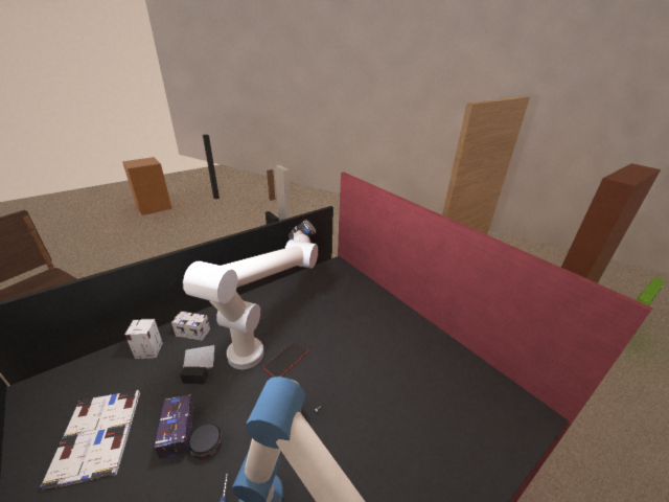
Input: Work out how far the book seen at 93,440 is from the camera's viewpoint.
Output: Approximately 93.0 cm.
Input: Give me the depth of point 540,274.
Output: Approximately 96.5 cm.
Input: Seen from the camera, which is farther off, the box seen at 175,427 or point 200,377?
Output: Point 200,377.
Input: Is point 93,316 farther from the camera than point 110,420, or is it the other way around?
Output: Point 93,316.
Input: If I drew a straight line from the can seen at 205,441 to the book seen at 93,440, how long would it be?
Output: Approximately 31.9 cm.
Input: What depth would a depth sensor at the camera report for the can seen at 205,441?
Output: Approximately 91.5 cm.
